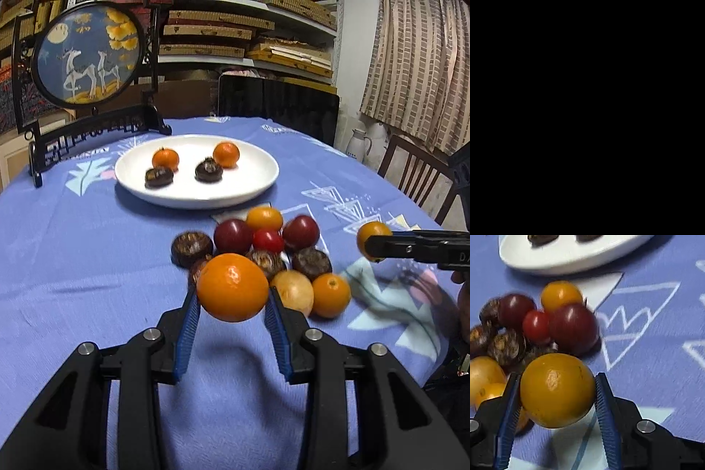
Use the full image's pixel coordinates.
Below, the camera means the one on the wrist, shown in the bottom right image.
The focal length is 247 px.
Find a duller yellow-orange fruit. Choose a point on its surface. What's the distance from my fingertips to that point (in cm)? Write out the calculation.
Where the fingertips would meet: at (561, 385), depth ≈ 12.9 cm
Duller yellow-orange fruit: at (557, 390), depth ≈ 10.8 cm
Forward = object depth − fingertip depth = 10.8 − 12.9 = -2.1 cm
Right of the fingertips ≈ -0.2 cm
Down from the fingertips ≈ -0.4 cm
Total distance = √(forward² + right² + down²) = √((-2.1)² + (-0.2)² + (-0.4)²) = 2.1 cm
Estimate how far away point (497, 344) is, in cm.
21.2
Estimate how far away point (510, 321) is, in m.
0.23
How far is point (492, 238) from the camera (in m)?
0.52
